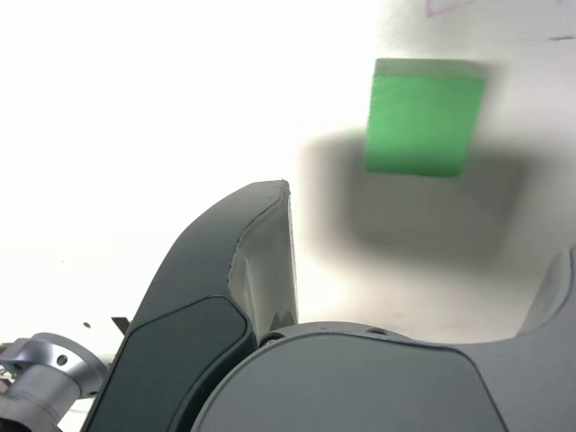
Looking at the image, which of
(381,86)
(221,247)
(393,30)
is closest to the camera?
(221,247)

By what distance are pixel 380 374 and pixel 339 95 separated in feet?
0.489

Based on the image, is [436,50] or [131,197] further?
[131,197]

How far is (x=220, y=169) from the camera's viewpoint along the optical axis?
217mm

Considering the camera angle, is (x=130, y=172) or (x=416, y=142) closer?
(x=416, y=142)

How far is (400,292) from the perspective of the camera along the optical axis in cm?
23.6

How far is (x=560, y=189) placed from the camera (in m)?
0.173

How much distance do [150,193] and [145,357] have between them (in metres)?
0.194

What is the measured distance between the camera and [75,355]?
381 millimetres

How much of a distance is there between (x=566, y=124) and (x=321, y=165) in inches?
4.54

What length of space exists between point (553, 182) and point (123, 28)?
234 mm

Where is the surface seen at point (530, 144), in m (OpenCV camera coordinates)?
(0.117, -0.034, 0.166)

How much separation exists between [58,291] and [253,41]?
30.9cm

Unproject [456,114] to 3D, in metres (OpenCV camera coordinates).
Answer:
(0.063, -0.037, 0.128)

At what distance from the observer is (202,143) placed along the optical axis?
8.29 inches

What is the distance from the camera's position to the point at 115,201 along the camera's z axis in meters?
0.255

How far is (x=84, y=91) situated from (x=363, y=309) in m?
0.231

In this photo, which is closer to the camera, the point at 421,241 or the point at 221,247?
the point at 221,247

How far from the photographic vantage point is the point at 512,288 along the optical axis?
211mm

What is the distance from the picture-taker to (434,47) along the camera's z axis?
15.4cm

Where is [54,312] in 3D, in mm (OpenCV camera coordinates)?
(-241, 101, 363)

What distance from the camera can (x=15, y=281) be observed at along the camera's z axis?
350 mm

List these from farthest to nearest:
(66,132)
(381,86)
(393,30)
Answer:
(66,132)
(393,30)
(381,86)
